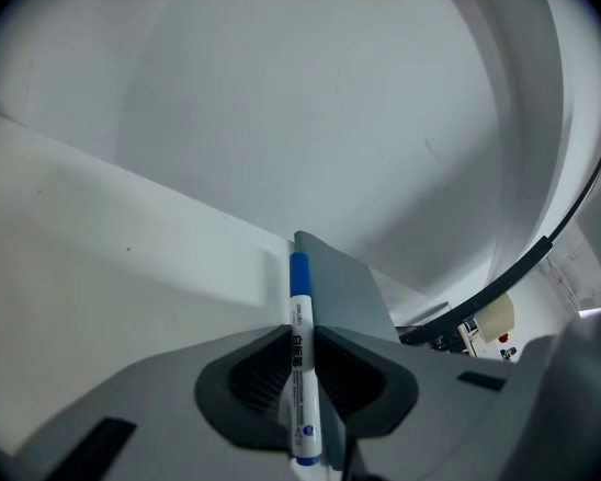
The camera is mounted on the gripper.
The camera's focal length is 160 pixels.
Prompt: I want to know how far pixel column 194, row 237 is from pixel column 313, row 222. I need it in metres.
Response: 0.341 m.

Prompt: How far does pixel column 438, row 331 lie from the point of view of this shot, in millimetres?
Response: 313 mm.

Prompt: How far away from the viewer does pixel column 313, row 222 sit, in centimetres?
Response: 43.8 cm.

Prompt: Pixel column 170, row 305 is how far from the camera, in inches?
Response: 3.2 in.

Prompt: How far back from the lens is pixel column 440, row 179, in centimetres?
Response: 37.7 cm.

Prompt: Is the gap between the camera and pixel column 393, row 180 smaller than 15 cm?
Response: No.

